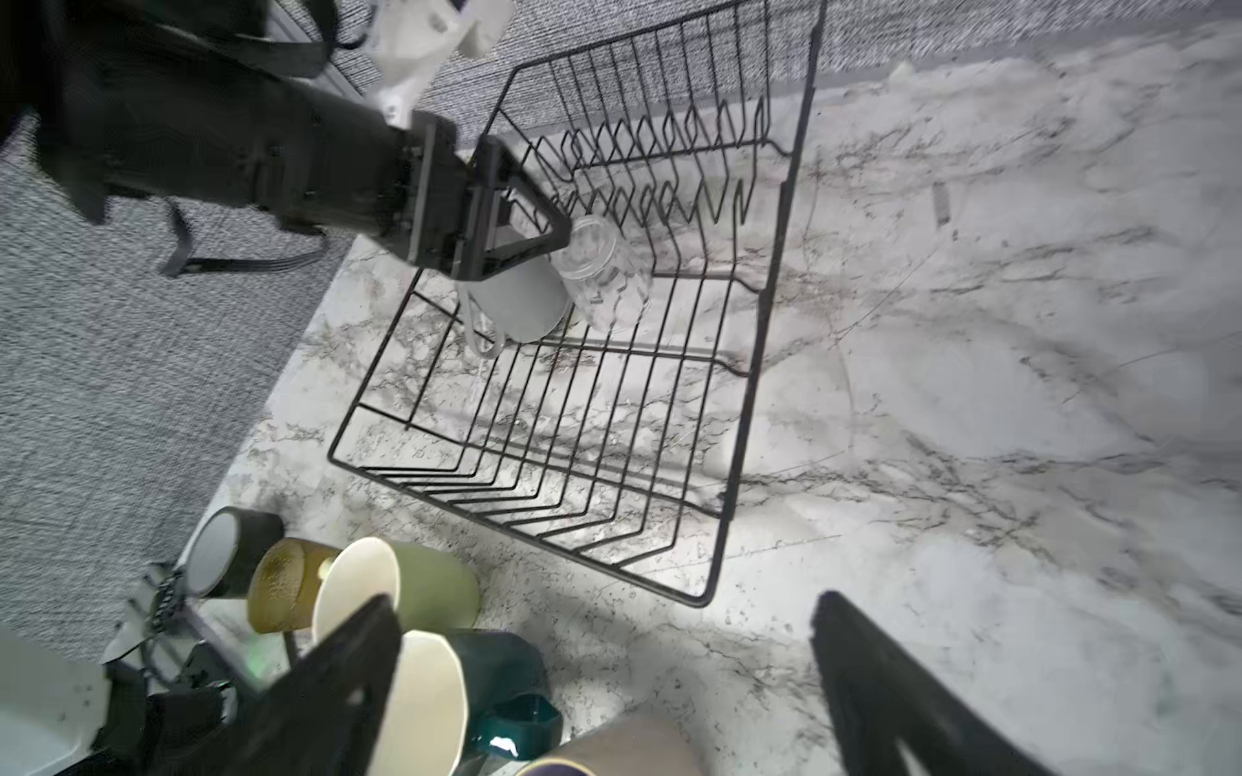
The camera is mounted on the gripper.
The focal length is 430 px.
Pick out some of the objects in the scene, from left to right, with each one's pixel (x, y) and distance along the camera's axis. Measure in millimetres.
- dark gray cup: [223, 557]; 483 mm
- beige cup: [284, 586]; 414 mm
- light green mug: [429, 589]; 332 mm
- dark green mug: [475, 653]; 272 mm
- black wire dish rack: [621, 456]; 387 mm

